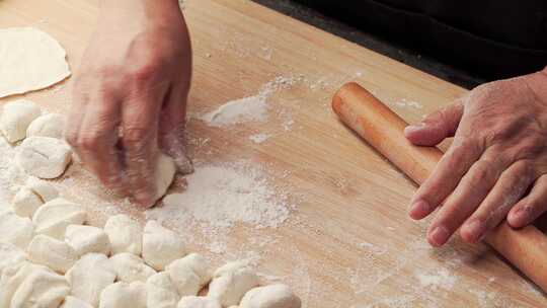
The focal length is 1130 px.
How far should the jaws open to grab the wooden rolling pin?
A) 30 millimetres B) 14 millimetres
A
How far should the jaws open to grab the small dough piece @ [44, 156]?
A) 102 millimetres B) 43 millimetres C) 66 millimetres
B
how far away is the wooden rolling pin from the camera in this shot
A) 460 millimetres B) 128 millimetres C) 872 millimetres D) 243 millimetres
C
